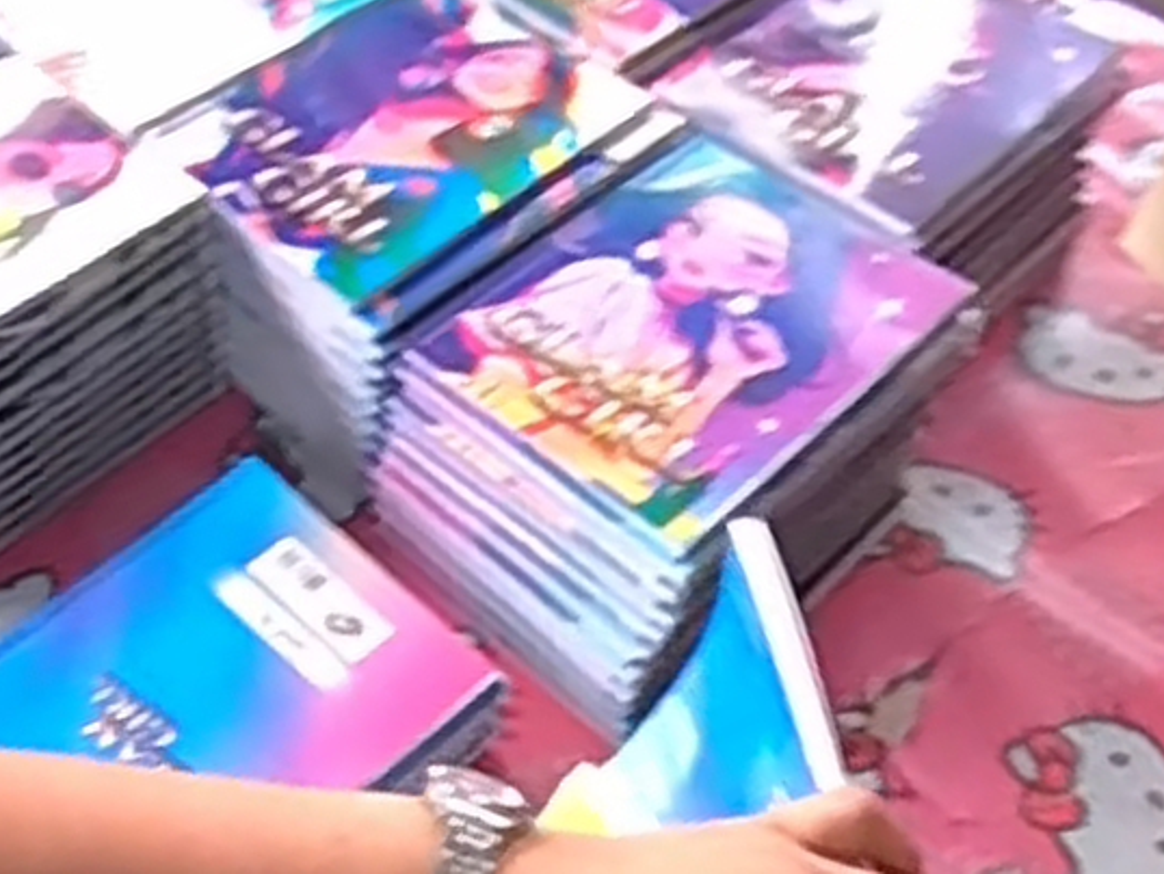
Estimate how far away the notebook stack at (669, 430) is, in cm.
74.7
